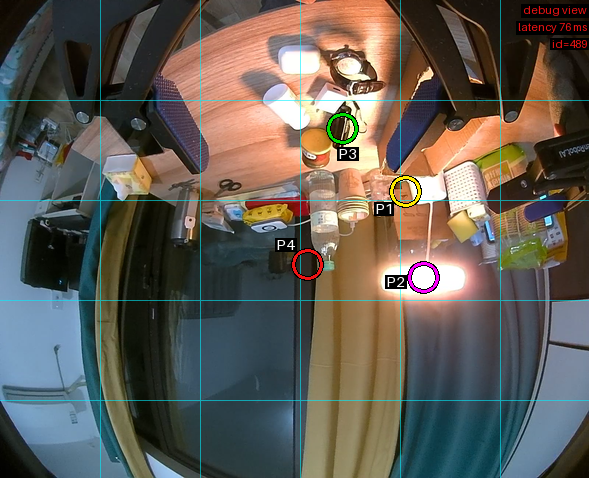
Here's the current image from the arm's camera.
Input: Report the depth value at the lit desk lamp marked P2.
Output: 34.7 cm.
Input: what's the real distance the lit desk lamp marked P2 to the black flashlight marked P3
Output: 28.7 cm.
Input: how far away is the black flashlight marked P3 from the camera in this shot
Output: 33.5 cm.
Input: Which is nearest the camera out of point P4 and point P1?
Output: Point P1.
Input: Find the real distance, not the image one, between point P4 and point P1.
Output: 39.7 cm.
